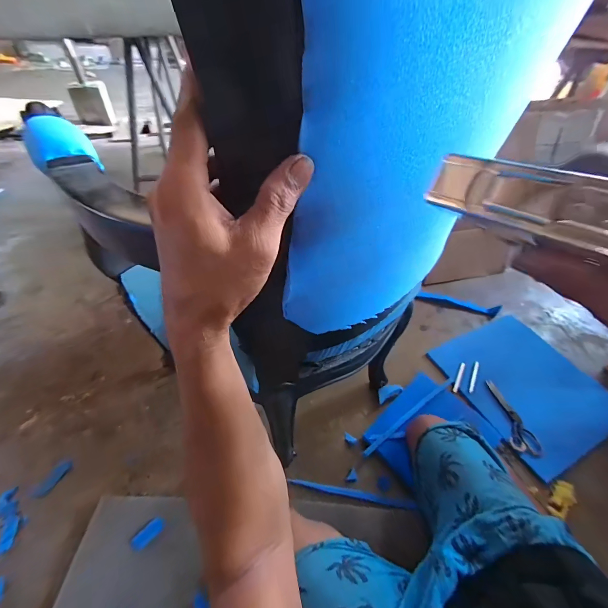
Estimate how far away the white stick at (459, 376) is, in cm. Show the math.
Edges: (463, 362), (454, 393)
True span parallel to the image plane: about 9.9 cm
Span in the image = sqrt((463 - 454)^2 + (393 - 362)^2) = 32 px
Focal length: about 290 px
Distance = focal length * true span / span in the image = 290 * 9.9 / 32 = 89.7 cm
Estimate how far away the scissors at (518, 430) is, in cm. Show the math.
Edges: (485, 383), (541, 455)
True span parallel to the image plane: about 26.3 cm
Span in the image = sqrt((541 - 485)^2 + (455 - 383)^2) = 91 px
Distance = focal length * true span / span in the image = 290 * 26.3 / 91 = 83.8 cm
